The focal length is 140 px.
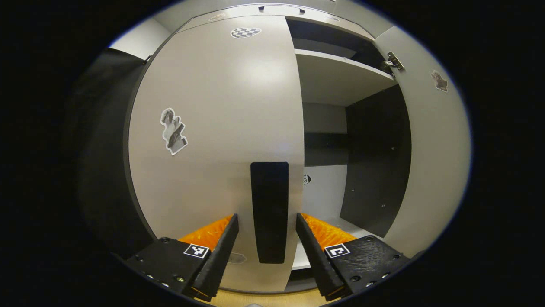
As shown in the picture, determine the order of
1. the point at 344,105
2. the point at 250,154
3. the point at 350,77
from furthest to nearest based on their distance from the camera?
the point at 344,105 > the point at 350,77 > the point at 250,154

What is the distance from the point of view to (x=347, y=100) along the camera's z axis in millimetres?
348

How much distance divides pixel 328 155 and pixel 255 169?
1.206 feet

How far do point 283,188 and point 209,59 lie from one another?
0.201 metres

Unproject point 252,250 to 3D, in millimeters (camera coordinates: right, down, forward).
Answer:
(-27, 151, 147)

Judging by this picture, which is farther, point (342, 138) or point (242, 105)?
point (342, 138)

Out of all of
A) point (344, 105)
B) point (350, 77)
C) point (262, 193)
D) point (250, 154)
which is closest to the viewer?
point (262, 193)

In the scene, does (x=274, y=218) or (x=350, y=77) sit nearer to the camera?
(x=274, y=218)

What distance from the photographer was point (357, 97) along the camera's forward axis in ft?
1.017

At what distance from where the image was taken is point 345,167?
16.89 inches

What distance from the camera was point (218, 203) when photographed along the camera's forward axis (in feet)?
0.458

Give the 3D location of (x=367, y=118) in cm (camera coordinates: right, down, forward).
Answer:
(26.3, -11.0, 30.9)

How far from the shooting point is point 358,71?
17.9 cm

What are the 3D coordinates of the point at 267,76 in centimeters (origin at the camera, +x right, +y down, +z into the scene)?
(-0.5, -10.1, 13.8)

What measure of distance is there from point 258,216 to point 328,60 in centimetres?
26.6

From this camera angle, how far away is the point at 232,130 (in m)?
0.138

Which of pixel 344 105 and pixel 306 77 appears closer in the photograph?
pixel 306 77

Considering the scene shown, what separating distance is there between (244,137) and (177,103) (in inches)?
3.99

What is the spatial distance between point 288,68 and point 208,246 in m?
0.217

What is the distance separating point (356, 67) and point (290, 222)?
0.976 ft

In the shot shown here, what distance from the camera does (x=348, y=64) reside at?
164 mm

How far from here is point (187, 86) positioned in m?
0.131

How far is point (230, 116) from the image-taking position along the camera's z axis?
0.137m
